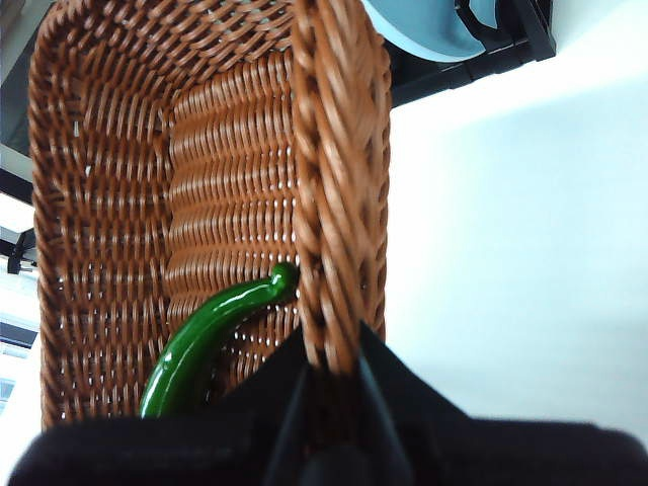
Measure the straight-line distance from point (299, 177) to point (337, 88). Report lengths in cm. 2.2 centimetres
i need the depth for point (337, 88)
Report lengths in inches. 4.1 inches
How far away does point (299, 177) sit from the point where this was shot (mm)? 109 millimetres
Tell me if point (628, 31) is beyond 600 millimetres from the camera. no
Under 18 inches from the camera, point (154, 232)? yes
